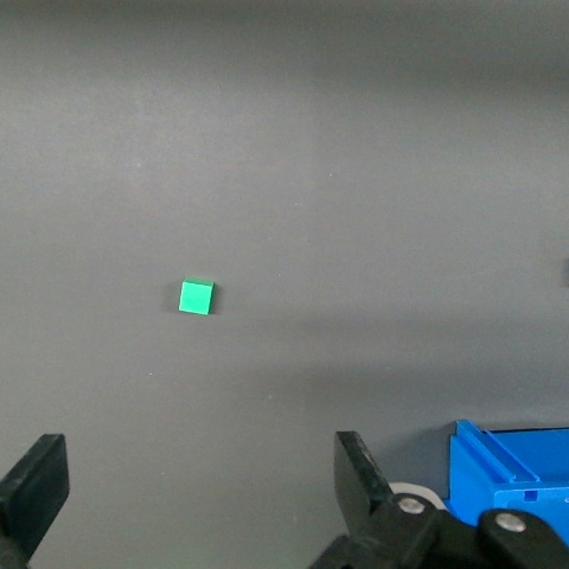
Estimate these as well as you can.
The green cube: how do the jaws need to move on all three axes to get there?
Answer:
left 1.2 inches, up 1.0 inches and forward 15.3 inches
